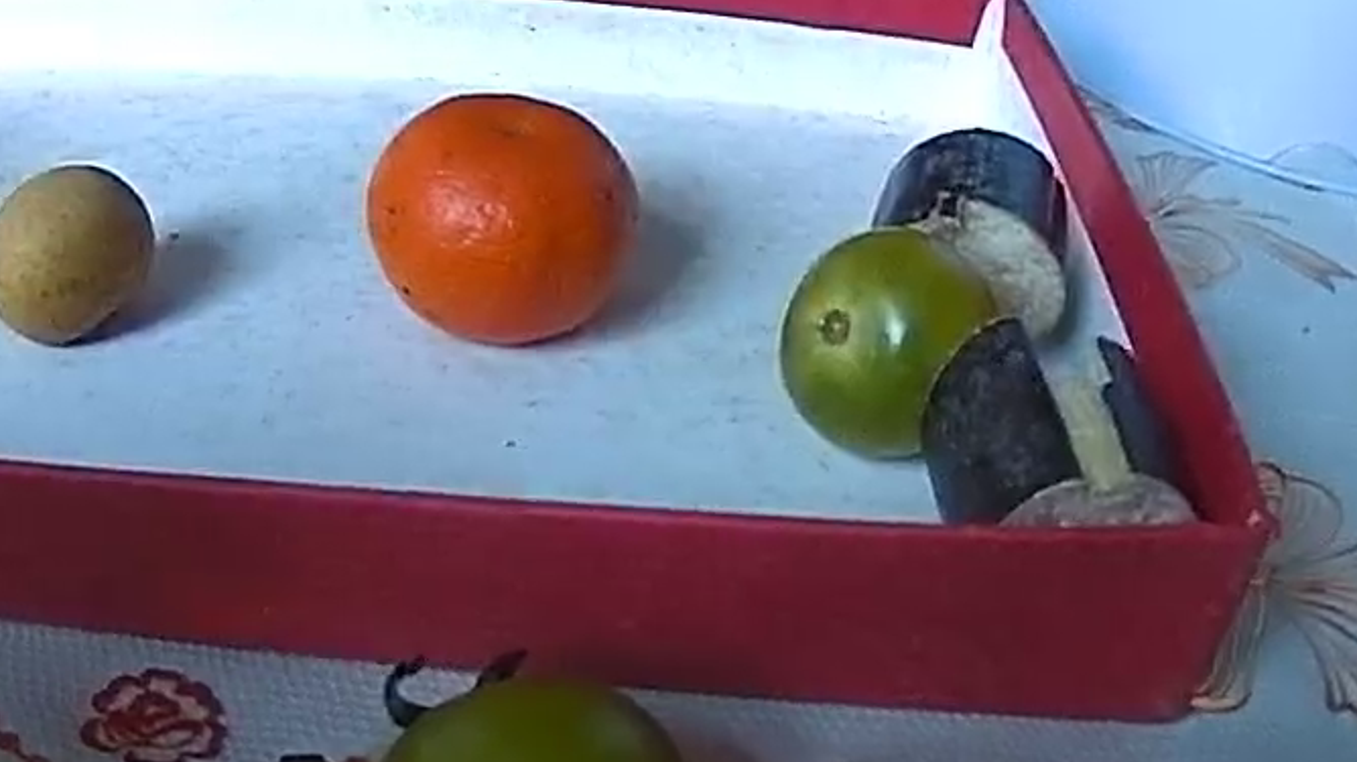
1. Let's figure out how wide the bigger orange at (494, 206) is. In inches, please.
1.7
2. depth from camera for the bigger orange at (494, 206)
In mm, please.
232
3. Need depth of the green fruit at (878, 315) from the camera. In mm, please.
212
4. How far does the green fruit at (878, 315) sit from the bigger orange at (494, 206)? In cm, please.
6.1
